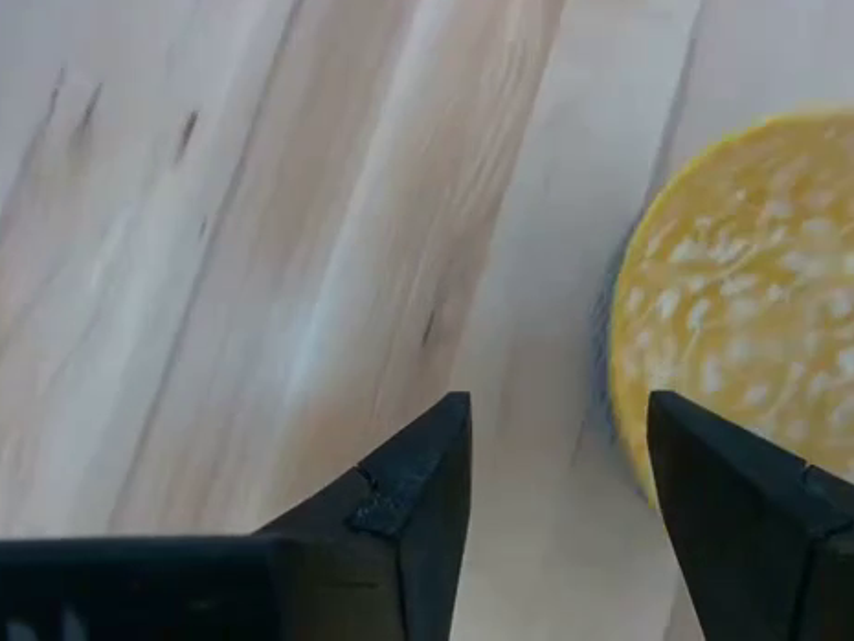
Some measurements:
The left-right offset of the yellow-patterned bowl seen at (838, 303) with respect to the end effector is 0.09 meters right.
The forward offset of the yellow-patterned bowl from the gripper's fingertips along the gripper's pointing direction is 0.08 meters.
